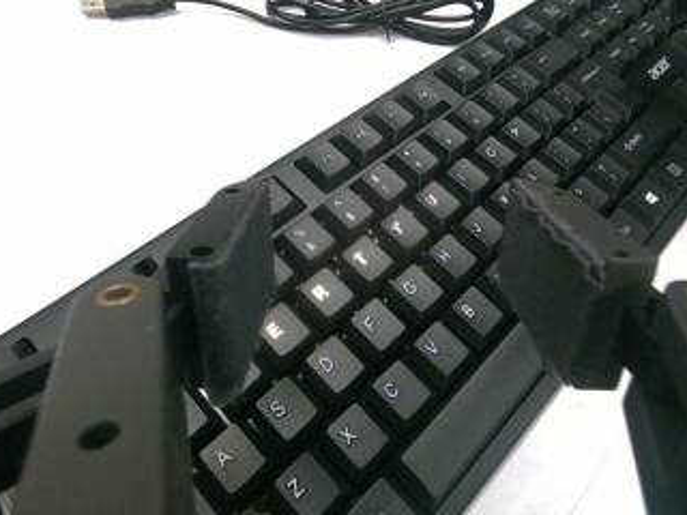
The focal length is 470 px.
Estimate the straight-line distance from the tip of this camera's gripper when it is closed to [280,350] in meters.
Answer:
0.053

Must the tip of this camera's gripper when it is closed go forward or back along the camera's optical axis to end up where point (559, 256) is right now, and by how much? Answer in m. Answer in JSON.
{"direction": "back", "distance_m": 0.020}

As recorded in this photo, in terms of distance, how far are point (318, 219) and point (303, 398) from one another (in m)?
0.064

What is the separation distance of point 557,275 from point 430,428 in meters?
0.067

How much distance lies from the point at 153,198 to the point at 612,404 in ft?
0.618

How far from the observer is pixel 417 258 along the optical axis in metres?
0.166

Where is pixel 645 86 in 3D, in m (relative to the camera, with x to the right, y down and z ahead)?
(0.151, -0.085, 0.226)

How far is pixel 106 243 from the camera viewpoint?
175mm

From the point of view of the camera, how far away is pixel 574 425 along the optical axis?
156 mm

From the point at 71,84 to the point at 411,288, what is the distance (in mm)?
182

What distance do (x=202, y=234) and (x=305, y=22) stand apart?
0.659 feet

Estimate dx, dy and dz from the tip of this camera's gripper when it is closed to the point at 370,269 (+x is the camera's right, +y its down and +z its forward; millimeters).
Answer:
(1, 9, 49)

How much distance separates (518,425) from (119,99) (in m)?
0.211

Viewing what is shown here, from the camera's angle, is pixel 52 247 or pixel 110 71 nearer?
pixel 52 247

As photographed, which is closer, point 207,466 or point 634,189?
point 207,466

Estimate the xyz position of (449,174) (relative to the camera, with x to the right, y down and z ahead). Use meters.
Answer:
(0.041, -0.032, 0.180)

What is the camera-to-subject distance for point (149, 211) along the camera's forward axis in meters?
0.184

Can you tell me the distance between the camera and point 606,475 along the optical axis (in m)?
0.149

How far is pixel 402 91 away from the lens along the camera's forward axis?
206 millimetres

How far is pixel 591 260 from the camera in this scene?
0.079 meters

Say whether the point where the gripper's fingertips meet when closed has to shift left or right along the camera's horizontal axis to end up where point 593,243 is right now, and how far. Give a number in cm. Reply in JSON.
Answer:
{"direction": "right", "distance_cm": 3.6}

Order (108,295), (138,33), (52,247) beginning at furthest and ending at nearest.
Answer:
(138,33) → (52,247) → (108,295)

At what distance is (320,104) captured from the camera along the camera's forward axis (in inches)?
8.85

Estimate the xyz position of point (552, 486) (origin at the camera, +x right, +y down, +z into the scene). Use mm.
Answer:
(67, 73, 146)

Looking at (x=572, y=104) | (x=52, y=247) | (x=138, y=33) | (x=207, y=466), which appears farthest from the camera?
(x=138, y=33)

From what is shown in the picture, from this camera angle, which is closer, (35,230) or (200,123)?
(35,230)

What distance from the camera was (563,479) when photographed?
0.147 m
